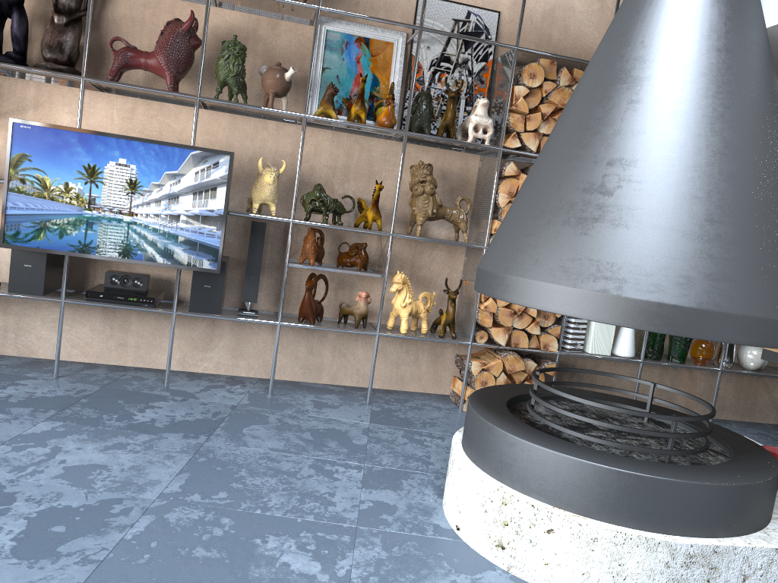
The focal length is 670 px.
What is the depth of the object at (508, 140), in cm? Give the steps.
Edges: (490, 143), (519, 139)
Physical size ≈ 17.4 cm
Size in pixels = √((519 - 490)² + (143 - 139)²) = 29 px
Distance from the camera = focal length · physical size / size in pixels = 670 · 17.4 / 29 = 402.0 cm
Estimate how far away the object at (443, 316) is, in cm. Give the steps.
Edges: (448, 278), (441, 338)
Physical size ≈ 36.1 cm
Size in pixels = √((448 - 441)² + (338 - 278)²) = 60 px
Distance from the camera = focal length · physical size / size in pixels = 670 · 36.1 / 60 = 403.1 cm
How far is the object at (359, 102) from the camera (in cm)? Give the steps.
Edges: (365, 75), (363, 124)
Physical size ≈ 27.8 cm
Size in pixels = √((365 - 363)² + (124 - 75)²) = 49 px
Distance from the camera = focal length · physical size / size in pixels = 670 · 27.8 / 49 = 380.1 cm
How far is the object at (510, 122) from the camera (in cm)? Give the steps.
Edges: (494, 125), (525, 121)
Physical size ≈ 18.5 cm
Size in pixels = √((525 - 494)² + (125 - 121)²) = 31 px
Distance from the camera = focal length · physical size / size in pixels = 670 · 18.5 / 31 = 399.8 cm
